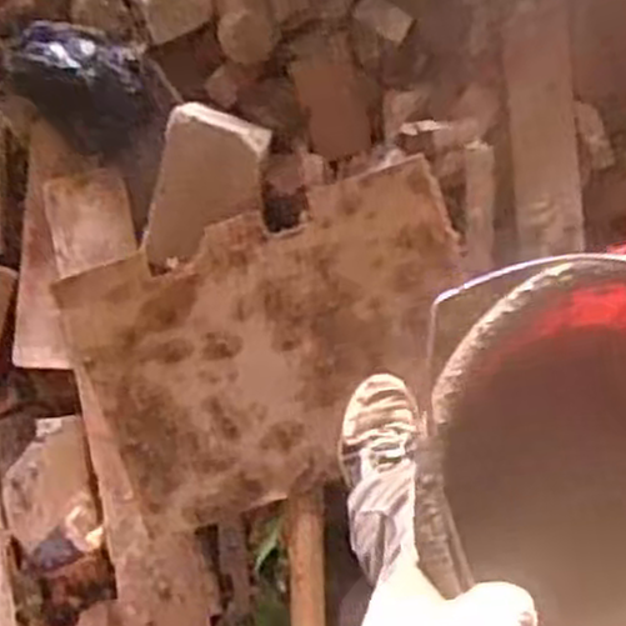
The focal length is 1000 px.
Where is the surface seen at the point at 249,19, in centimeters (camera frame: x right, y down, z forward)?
(-8.3, -38.7, 141.0)

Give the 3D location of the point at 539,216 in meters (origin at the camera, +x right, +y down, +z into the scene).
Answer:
(0.294, -0.122, 1.312)

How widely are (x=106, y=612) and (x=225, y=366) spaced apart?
0.40m

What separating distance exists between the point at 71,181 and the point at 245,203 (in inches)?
11.35

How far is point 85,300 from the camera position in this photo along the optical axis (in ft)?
4.18

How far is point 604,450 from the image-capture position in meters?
0.62

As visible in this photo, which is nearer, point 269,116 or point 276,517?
point 276,517

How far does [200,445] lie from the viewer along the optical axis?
4.172 ft

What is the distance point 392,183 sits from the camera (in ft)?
4.33

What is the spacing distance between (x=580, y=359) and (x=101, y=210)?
964mm

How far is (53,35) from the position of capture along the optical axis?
4.731 feet

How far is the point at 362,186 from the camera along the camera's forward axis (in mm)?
1329

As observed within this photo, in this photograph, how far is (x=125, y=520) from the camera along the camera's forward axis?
1.33m

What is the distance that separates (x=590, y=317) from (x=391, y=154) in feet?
2.73

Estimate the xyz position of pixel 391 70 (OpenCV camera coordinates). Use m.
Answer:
(0.112, -0.335, 1.459)

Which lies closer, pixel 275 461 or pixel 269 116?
pixel 275 461

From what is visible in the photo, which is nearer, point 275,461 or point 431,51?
point 275,461

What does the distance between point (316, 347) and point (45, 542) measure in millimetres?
500

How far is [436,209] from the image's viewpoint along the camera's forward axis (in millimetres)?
1301

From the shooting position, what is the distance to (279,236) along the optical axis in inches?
50.05

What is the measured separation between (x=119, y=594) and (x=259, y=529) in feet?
0.68
